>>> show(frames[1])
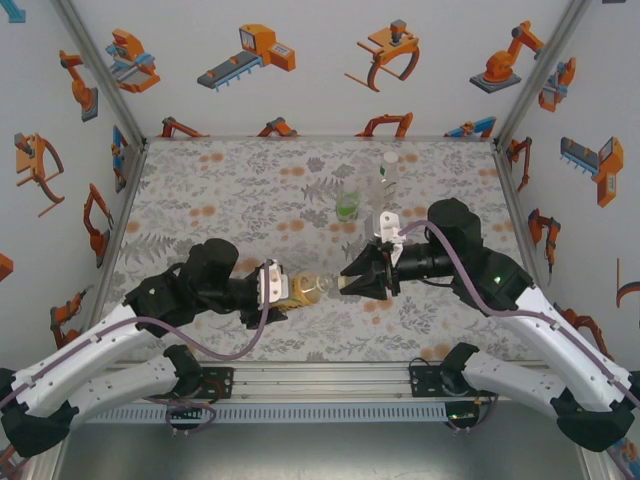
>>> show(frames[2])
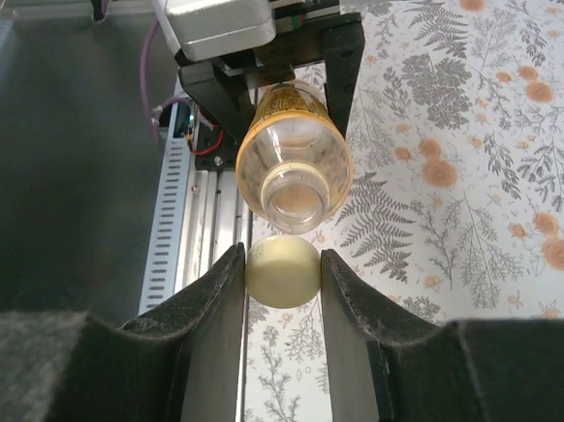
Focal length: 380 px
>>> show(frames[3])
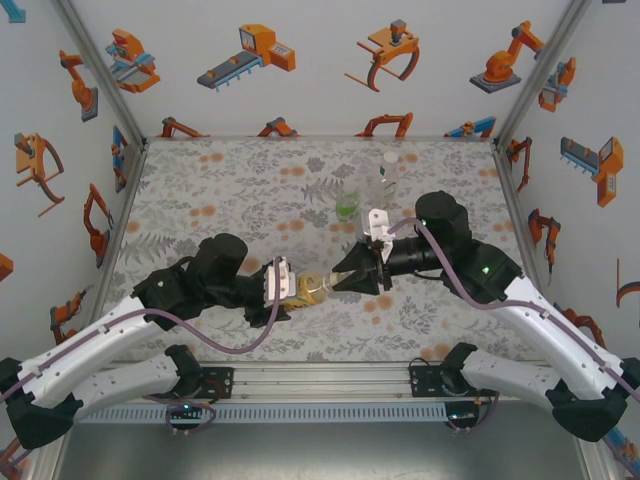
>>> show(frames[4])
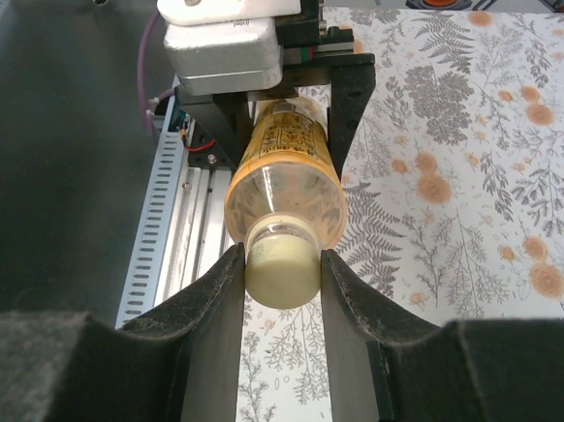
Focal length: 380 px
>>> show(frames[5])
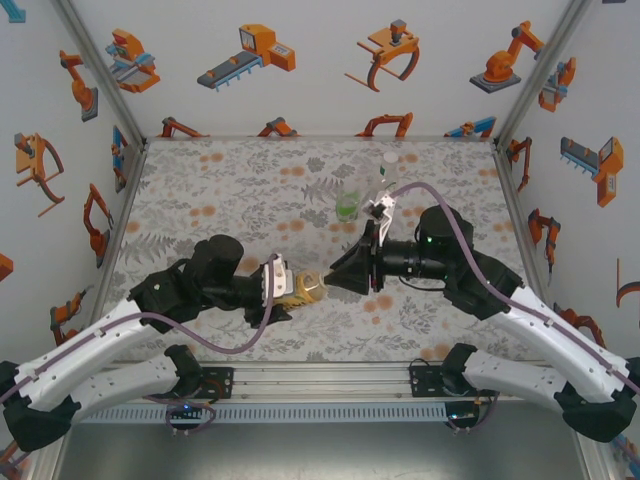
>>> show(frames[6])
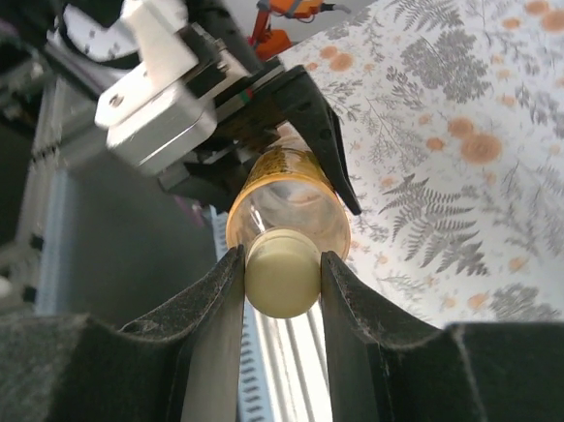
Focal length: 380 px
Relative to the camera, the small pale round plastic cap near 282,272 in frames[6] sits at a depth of 14.2 centimeters.
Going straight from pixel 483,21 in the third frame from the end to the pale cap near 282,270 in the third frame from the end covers 71.3 centimeters.
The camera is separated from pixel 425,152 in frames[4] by 53.7 centimeters.
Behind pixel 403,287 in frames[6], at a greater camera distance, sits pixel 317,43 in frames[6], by 24.9 centimeters.
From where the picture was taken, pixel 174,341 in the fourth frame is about 5.8 centimeters away.
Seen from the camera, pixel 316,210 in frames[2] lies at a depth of 17.3 centimeters.
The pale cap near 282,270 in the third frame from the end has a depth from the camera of 14.1 centimeters.
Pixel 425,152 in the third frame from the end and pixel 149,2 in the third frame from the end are 56.0 centimeters apart.
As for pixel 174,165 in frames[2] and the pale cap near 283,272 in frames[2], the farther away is pixel 174,165 in frames[2].
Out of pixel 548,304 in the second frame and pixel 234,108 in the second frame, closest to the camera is pixel 234,108 in the second frame.
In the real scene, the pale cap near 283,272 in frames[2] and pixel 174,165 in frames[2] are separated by 45.1 centimeters, point to point.
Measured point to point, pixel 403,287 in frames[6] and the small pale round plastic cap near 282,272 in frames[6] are 33.7 centimeters apart.
